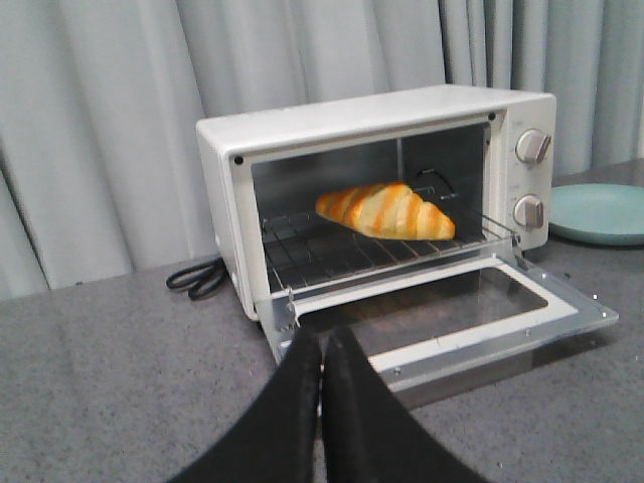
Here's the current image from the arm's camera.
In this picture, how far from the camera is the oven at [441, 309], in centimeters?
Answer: About 52.1 cm.
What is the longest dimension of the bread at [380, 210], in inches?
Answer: About 5.5 in.
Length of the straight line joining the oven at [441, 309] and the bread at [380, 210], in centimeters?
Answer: roughly 12.4 cm
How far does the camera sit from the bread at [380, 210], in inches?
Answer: Roughly 19.6 in from the viewpoint.
